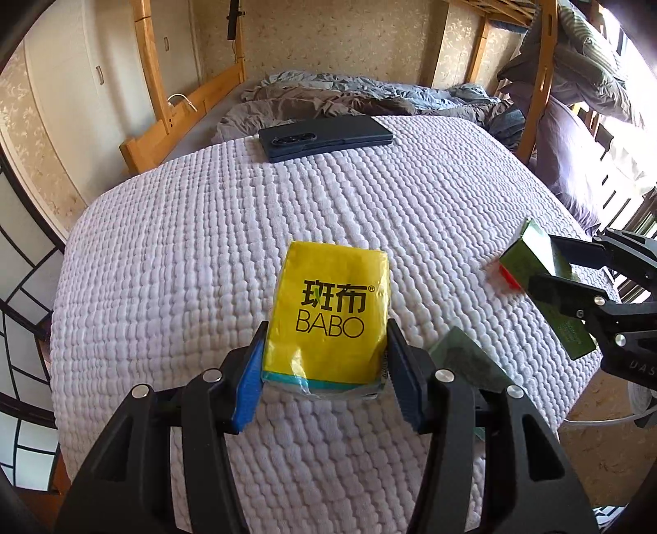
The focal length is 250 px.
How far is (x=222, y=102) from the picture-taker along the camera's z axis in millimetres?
1259

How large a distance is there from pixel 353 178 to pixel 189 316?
188mm

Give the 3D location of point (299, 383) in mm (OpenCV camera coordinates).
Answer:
(-11, 44, 90)

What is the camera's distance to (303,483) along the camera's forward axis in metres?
0.099

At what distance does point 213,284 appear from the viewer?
0.165 m

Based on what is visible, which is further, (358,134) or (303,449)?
(358,134)

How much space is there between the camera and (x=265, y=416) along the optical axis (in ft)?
0.394

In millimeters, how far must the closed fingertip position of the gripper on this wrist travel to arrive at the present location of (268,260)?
74

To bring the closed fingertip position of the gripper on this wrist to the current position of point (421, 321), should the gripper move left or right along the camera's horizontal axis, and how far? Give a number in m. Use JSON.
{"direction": "right", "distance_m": 0.063}

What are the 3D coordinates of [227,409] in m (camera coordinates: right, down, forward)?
(-0.029, 0.041, 0.061)

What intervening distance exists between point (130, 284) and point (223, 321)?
9.7cm

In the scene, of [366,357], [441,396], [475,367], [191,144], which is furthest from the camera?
[191,144]

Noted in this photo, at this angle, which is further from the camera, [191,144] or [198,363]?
[191,144]

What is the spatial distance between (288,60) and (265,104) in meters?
1.215

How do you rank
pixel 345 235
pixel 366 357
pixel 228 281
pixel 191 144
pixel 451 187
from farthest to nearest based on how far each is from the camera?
pixel 191 144, pixel 451 187, pixel 345 235, pixel 228 281, pixel 366 357

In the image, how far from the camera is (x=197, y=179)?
0.749 feet

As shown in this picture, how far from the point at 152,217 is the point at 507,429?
0.283 m

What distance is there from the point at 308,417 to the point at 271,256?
0.367ft

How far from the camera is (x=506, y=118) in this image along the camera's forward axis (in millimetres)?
898

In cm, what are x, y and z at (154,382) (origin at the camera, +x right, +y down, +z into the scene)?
(-11.1, 7.4, 12.2)

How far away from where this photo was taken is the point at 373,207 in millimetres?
214

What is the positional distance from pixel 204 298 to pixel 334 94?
4.653 ft

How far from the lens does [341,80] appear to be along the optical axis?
4.570 feet

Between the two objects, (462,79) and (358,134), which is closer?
(358,134)

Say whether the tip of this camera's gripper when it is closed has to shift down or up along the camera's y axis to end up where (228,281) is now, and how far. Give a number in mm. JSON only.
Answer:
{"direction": "up", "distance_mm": 25}

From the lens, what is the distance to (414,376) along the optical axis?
0.235ft

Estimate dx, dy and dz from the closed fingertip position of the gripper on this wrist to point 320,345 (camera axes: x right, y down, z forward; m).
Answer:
(-0.002, -0.004, -0.034)
